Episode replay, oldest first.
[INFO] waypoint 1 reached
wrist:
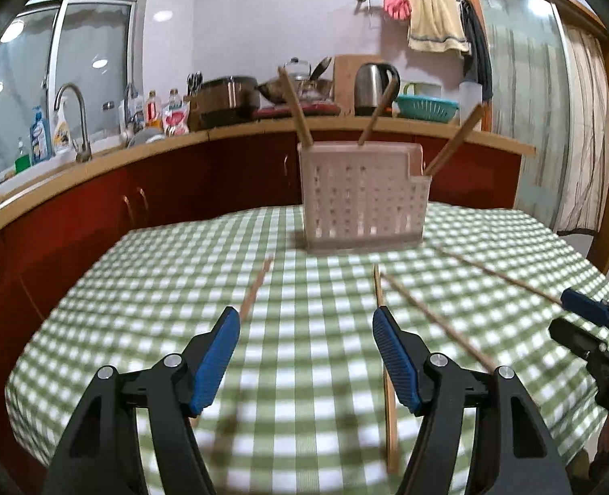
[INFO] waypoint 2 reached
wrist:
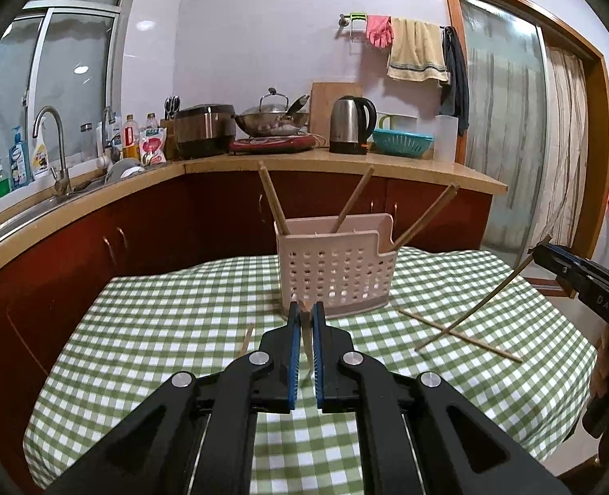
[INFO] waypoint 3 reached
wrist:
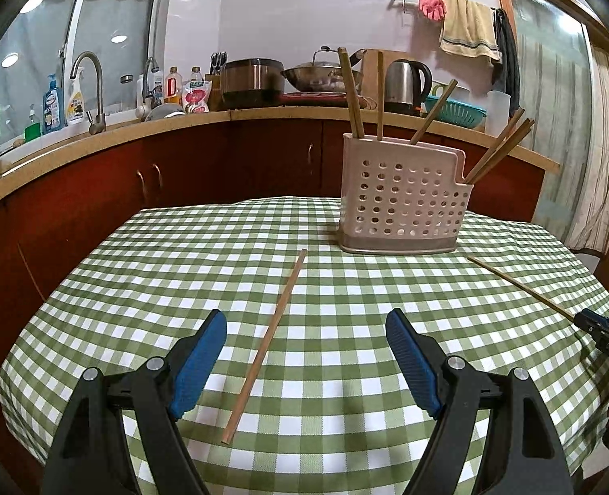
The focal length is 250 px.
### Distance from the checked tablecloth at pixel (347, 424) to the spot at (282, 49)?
Around 60.7 inches.

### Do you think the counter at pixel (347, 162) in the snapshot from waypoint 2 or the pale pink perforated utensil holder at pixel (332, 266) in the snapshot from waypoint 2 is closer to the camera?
The pale pink perforated utensil holder.

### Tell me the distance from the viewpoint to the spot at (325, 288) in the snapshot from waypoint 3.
Around 10.2 inches.

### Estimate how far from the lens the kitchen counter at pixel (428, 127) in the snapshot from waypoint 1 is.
Around 22.5 inches.

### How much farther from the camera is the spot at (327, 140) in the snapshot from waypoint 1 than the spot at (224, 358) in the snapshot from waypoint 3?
20.6 inches.

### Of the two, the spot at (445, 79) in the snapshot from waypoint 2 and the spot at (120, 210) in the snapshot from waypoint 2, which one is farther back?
The spot at (445, 79) in the snapshot from waypoint 2.

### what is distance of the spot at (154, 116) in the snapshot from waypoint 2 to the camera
Around 36.9 inches.

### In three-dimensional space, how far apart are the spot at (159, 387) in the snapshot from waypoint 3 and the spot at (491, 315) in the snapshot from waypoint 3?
Around 11.8 inches.

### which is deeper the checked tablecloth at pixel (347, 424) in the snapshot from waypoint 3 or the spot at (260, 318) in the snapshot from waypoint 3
The spot at (260, 318) in the snapshot from waypoint 3.

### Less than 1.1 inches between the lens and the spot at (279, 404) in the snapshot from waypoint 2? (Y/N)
N.

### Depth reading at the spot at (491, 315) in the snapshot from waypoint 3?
Around 8.4 inches.

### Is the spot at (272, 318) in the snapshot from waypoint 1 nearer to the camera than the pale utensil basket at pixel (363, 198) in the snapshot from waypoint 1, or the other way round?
The spot at (272, 318) in the snapshot from waypoint 1.

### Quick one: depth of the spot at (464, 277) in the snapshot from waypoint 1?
Around 10.7 inches.

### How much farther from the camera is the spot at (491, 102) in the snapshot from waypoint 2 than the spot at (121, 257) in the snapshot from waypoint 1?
26.2 inches.

